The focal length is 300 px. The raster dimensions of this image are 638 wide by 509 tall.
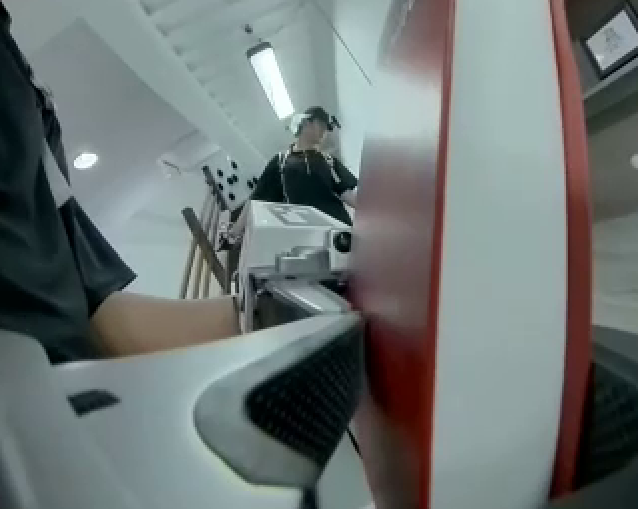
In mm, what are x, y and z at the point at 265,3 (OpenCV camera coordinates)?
(-571, -1822, 1933)

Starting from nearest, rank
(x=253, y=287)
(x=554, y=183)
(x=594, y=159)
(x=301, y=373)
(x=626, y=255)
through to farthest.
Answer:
(x=554, y=183) < (x=301, y=373) < (x=253, y=287) < (x=626, y=255) < (x=594, y=159)

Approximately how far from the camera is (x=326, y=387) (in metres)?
0.089

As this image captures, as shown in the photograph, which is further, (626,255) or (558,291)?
(626,255)

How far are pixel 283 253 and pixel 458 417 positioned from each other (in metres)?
0.198

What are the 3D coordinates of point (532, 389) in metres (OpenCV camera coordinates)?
(0.039, 0.030, 0.050)

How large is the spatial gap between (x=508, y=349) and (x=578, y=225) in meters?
0.029

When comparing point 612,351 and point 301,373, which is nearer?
point 612,351

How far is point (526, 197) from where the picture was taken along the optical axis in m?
0.048

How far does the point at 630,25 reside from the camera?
0.802 feet

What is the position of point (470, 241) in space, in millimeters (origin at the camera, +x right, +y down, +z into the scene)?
(27, -1, 52)

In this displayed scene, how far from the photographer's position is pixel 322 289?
0.723 ft

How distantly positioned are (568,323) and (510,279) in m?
0.016

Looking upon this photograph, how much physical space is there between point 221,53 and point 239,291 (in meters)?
2.729

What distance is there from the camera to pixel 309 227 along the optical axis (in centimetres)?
25.9

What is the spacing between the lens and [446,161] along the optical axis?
52 millimetres

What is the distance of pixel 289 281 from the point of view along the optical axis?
22.3cm

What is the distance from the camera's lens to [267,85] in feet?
7.876

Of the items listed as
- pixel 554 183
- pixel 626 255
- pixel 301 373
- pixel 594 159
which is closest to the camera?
pixel 554 183

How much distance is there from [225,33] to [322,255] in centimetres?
260.6

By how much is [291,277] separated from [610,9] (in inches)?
28.82

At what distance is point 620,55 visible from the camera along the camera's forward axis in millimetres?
301

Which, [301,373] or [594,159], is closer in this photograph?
[301,373]
